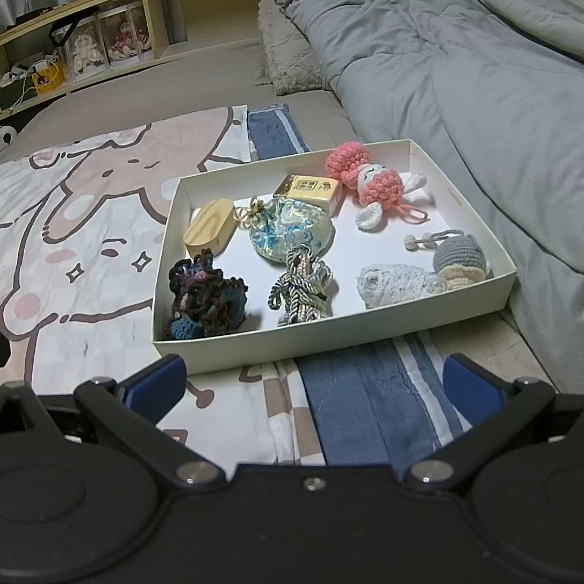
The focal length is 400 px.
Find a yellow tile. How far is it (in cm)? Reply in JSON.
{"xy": [308, 189], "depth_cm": 47.6}
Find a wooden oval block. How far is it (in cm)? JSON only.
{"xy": [209, 225], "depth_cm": 44.7}
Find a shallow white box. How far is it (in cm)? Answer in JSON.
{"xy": [310, 343], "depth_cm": 32.0}
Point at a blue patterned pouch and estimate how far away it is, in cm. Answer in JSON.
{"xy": [291, 230], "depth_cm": 41.1}
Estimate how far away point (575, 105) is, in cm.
37.0
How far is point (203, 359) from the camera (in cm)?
31.1
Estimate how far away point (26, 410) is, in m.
0.063
